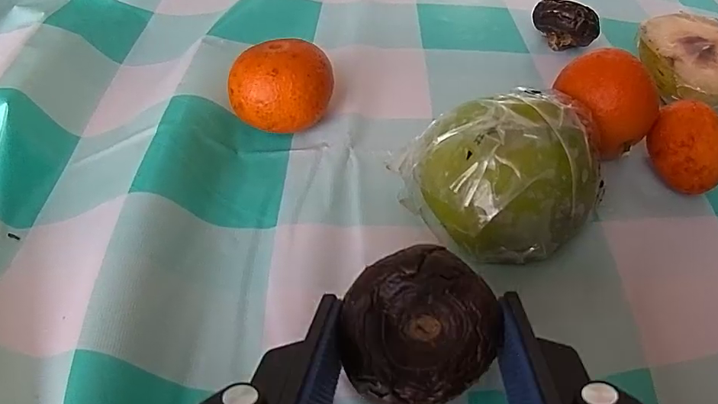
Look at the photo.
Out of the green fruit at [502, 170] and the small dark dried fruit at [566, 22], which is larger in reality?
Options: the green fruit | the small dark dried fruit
the green fruit
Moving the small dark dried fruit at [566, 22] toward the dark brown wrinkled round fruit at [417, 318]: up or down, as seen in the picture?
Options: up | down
down
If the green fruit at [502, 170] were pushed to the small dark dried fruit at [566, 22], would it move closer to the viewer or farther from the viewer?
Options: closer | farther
farther
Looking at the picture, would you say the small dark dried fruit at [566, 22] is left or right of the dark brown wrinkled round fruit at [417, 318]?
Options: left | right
right
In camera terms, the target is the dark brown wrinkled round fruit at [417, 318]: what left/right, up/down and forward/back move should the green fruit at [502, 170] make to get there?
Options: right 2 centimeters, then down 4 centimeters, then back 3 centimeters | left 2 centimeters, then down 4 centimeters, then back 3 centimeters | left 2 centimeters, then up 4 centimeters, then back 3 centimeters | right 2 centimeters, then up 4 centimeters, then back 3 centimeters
left 2 centimeters, then down 4 centimeters, then back 3 centimeters
